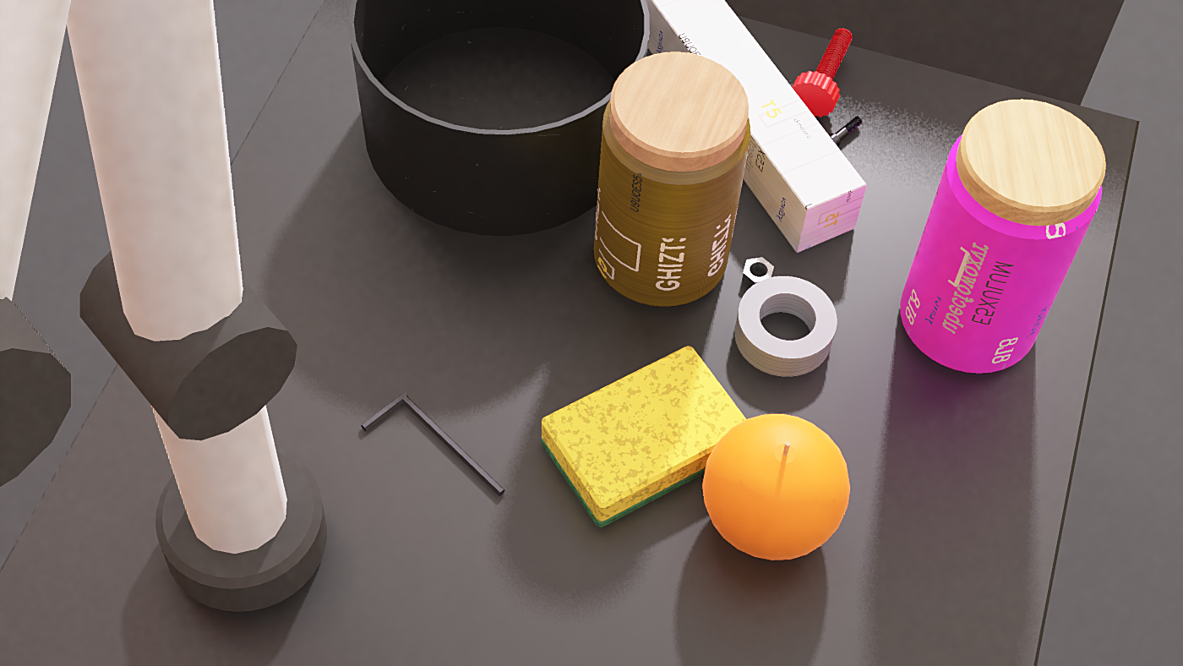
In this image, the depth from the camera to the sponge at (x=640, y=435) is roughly 90.9 centimetres.
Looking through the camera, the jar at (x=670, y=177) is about 88.5 centimetres away.
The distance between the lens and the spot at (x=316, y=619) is 87.1 centimetres.
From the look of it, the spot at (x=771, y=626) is 87.9 centimetres from the camera.
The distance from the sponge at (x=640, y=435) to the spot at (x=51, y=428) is 45.3 centimetres.
